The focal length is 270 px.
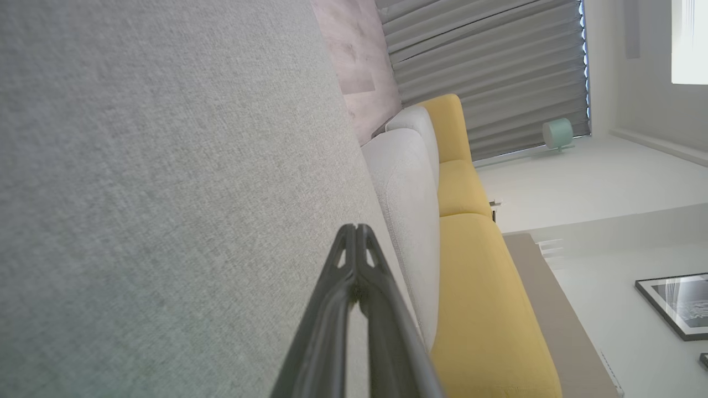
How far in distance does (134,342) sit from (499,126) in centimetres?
386.0

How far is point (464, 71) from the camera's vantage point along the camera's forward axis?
313.4cm

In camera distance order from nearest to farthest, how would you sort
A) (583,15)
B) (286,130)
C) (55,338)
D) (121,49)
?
1. (55,338)
2. (121,49)
3. (286,130)
4. (583,15)

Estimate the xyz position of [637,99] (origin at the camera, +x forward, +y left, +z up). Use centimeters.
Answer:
(252.5, -282.9, 111.3)

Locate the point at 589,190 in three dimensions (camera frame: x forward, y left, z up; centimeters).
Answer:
(200.4, -180.9, 15.1)

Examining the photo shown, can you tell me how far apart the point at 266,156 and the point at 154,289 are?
10.3 cm

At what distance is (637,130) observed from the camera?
2619mm

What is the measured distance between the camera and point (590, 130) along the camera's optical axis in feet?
9.912

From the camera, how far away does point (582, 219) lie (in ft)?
5.662

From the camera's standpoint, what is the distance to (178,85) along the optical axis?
13.1 centimetres

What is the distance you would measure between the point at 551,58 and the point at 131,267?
13.016 feet

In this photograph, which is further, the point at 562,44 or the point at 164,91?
the point at 562,44

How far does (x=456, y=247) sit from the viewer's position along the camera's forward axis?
135.9cm

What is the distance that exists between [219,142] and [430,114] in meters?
2.839

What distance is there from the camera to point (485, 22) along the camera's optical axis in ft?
9.484

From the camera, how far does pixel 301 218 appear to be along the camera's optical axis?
201mm

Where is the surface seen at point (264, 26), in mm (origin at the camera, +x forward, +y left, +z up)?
(215, 72, 150)

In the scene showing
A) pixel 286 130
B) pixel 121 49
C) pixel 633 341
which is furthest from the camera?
pixel 633 341

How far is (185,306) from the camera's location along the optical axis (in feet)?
0.375

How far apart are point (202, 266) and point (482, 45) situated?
3756mm

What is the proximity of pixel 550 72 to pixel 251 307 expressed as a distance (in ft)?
12.882

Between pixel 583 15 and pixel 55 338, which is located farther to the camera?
pixel 583 15

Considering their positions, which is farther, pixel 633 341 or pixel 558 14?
pixel 558 14
